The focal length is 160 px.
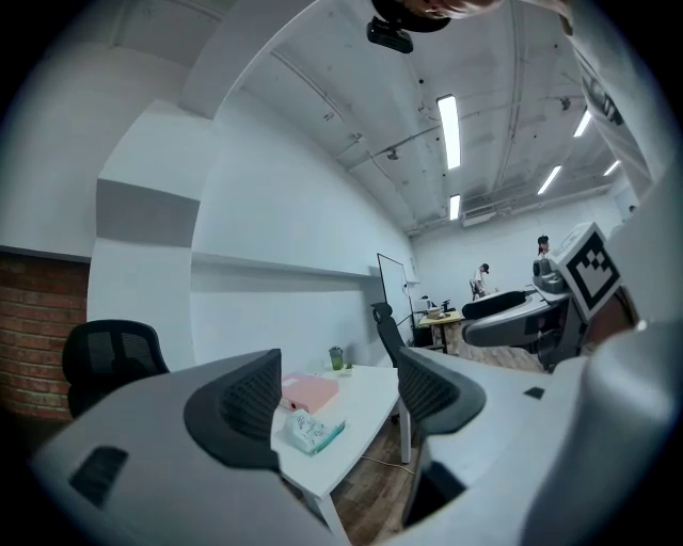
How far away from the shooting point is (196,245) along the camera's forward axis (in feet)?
1.795

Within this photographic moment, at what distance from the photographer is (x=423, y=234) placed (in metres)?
5.005

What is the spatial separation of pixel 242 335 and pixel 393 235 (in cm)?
336.5

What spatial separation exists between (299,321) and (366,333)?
39.99 inches

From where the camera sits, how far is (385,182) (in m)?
2.564

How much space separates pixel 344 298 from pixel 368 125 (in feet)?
6.747

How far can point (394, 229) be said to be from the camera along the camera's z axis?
3.655m

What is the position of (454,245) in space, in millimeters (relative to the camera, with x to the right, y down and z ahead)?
(3579, -805, 4432)

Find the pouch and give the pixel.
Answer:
(312, 432)

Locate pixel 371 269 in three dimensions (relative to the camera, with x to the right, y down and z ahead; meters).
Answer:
(0.393, -0.025, 1.988)

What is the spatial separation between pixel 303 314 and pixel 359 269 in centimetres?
79.8

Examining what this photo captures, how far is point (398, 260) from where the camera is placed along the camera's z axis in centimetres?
323.8

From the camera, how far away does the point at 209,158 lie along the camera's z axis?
0.480m

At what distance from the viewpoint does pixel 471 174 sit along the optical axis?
2.573 m

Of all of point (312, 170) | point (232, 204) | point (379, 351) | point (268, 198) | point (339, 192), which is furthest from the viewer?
point (379, 351)

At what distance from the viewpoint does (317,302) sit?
1300 mm

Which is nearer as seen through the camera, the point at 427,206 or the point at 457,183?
the point at 457,183

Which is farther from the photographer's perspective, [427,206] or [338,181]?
[427,206]
